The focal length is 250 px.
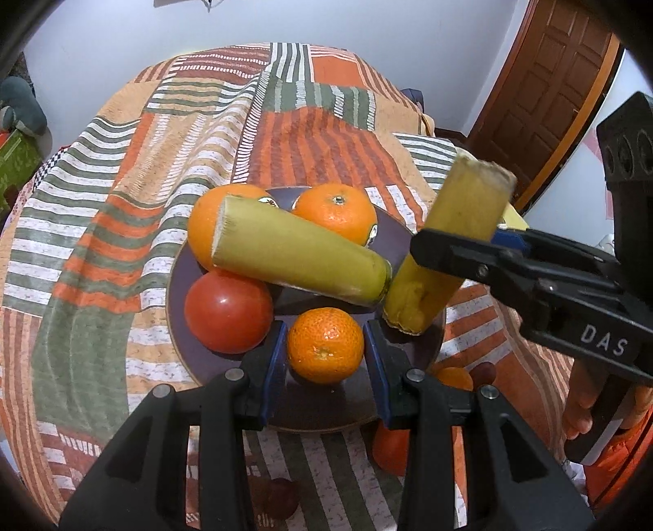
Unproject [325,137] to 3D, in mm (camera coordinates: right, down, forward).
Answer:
(-3, -161, 292)

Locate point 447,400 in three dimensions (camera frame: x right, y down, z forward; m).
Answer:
(0.037, 0.042, 0.062)

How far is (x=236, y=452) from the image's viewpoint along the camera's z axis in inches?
1.79

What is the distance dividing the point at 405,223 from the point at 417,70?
1.636 meters

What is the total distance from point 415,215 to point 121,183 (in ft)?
0.970

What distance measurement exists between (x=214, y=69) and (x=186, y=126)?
0.591ft

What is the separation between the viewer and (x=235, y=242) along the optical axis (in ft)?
0.330

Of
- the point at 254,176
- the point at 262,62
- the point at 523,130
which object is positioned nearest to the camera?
the point at 254,176

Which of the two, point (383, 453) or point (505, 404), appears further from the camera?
point (383, 453)

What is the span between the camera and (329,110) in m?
0.329

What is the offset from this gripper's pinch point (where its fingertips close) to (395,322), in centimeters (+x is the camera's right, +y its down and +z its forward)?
(4.1, 0.0, 1.2)

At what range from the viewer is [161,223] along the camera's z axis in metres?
0.173

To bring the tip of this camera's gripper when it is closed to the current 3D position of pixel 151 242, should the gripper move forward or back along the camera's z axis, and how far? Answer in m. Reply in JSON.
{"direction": "forward", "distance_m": 0.039}

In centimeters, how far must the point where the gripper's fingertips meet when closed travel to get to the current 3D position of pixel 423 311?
5.5

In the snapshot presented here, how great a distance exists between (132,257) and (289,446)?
0.189 metres

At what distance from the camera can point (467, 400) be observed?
0.209ft

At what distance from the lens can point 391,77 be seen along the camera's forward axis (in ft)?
3.976

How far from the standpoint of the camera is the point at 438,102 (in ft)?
4.828

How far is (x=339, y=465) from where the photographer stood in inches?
4.25

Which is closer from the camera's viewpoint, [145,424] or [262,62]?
[145,424]

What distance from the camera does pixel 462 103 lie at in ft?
4.987

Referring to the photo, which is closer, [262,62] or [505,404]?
[505,404]

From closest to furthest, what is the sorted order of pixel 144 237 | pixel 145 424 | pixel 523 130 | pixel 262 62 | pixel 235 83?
1. pixel 145 424
2. pixel 144 237
3. pixel 235 83
4. pixel 262 62
5. pixel 523 130

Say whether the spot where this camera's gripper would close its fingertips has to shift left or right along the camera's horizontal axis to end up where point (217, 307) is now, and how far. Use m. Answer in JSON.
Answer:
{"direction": "left", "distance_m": 0.052}

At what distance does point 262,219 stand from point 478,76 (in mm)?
2226

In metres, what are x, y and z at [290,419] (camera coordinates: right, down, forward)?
(-0.019, 0.080, 0.110)

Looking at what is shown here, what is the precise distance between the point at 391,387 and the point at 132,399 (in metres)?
0.151
